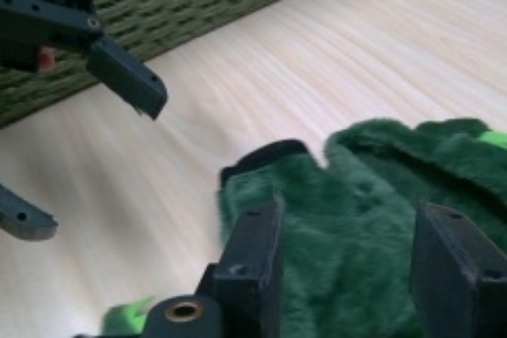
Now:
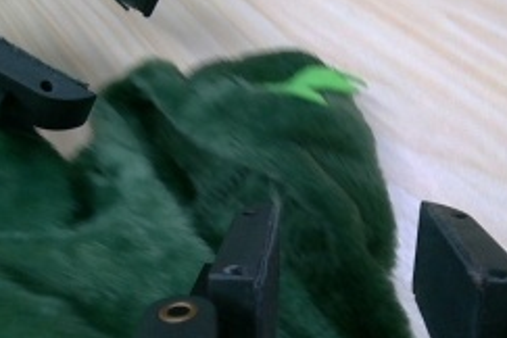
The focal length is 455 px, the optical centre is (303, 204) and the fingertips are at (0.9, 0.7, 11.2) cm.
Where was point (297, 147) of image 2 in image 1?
out of view
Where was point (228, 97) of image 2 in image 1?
[460, 141]
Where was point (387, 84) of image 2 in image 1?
out of view
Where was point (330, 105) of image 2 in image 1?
out of view
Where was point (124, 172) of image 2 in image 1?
[377, 187]
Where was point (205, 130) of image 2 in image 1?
[452, 160]
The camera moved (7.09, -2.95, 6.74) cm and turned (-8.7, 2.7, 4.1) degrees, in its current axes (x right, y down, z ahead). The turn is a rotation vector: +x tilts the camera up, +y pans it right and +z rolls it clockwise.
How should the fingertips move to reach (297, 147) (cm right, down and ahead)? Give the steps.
Match in image 1: out of view, so can't triangulate
Depth: about 10.3 cm
Right of the camera = (x - centre x) * depth / focal length = (297 - 303) * 10.3 / 455 = -0.1 cm
Down from the camera = (y - centre y) * depth / focal length = (147 - 204) * 10.3 / 455 = -1.3 cm
From the fingertips = (right, down, depth) - fingertips = (-0.1, -1.3, 10.3) - (0.9, 0.7, 11.2) = (-1.0, -2.0, -0.9) cm
Between the fingers? no
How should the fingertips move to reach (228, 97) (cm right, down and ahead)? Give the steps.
Match in image 1: (460, 141)
Lens distortion: small
Without the rotation = (460, 141) rotated by (8.7, -2.7, -4.1) degrees = (434, 59)
Parallax in x = 434 - 228 = 206 px
Pixels from centre = 434 - 303 = 131 px
Depth = (focal length * move right - pixels from centre * move ahead) / parallax = (455 * 7.09 - 131 * 6.74) / 206 = (3225.95 - 882.94) / 206 = 2343.01 / 206 = 11.4 cm
Right of the camera = (x - centre x) * depth / focal length = (228 - 303) * 11.4 / 455 = -1.9 cm
Down from the camera = (y - centre y) * depth / focal length = (97 - 204) * 11.4 / 455 = -2.7 cm
From the fingertips = (right, down, depth) - fingertips = (-1.9, -2.7, 11.4) - (0.9, 0.7, 11.2) = (-2.8, -3.4, 0.2) cm
Between the fingers? no
